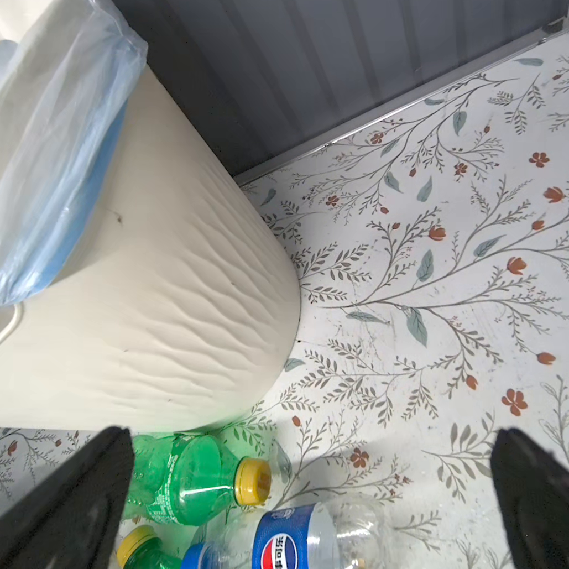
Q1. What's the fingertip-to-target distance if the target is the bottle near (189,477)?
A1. About 25.9cm.

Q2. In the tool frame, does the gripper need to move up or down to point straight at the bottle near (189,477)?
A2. Down.

